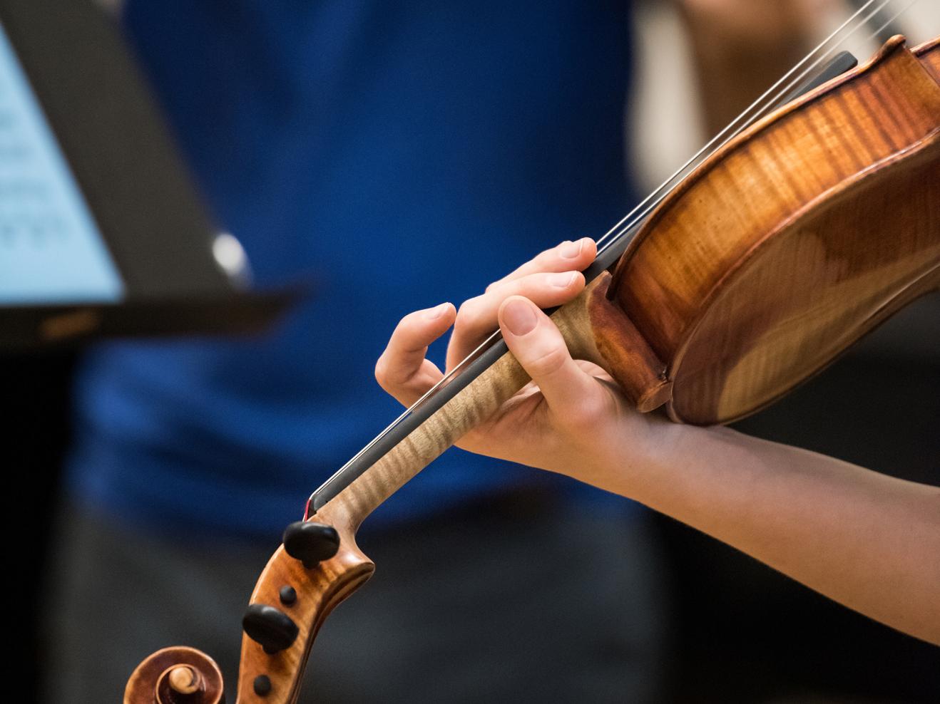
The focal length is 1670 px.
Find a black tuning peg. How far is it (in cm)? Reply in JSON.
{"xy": [310, 541], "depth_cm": 66.8}
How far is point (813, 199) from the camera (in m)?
0.67
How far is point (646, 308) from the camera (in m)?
0.72
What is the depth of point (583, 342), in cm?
73.0
